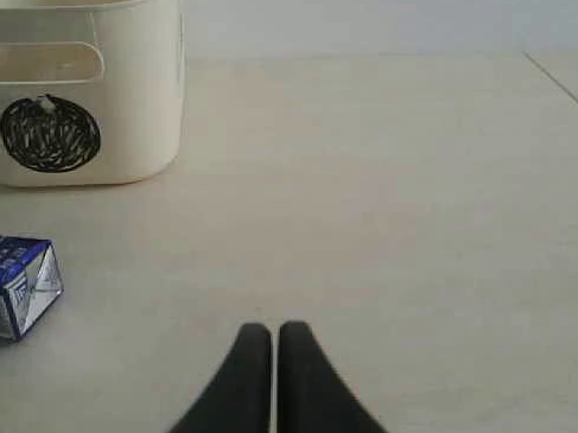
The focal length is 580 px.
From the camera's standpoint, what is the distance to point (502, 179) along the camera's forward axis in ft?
1.58

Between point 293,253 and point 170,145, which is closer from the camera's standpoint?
point 293,253

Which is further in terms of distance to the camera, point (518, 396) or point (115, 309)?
point (115, 309)

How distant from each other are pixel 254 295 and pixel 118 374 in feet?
0.31

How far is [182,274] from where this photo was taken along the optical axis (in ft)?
1.26

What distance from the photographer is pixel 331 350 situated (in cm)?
33.6

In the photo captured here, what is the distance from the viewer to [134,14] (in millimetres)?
378

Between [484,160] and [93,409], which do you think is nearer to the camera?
[93,409]

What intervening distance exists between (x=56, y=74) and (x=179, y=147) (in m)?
0.19

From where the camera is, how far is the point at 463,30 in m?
0.68

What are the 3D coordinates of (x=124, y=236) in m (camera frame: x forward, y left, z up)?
(0.415, 0.117, -0.014)

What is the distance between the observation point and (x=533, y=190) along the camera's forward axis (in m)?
0.47

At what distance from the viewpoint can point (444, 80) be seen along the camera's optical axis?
639 mm

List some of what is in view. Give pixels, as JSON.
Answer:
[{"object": "circle-marked bin", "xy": [59, 78]}]

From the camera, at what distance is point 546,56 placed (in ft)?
2.29

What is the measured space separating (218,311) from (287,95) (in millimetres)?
309

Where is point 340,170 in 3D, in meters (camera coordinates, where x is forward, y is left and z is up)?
(0.489, -0.043, 0.039)

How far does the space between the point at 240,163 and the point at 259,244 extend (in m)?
0.11
